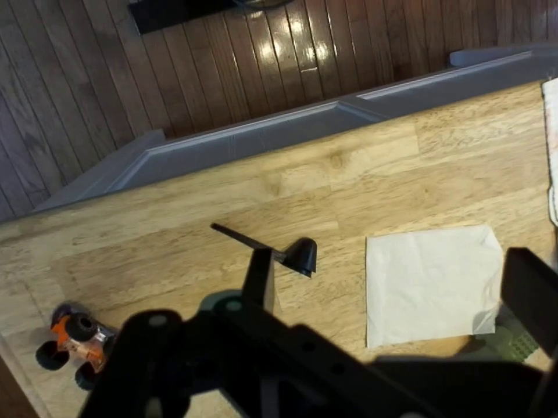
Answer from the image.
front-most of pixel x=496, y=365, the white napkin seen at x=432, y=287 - pixel x=496, y=365
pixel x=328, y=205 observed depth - 0.43 m
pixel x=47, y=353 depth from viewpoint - 0.41 m
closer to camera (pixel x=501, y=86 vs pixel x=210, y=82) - pixel x=501, y=86
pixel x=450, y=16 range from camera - 1.25 m
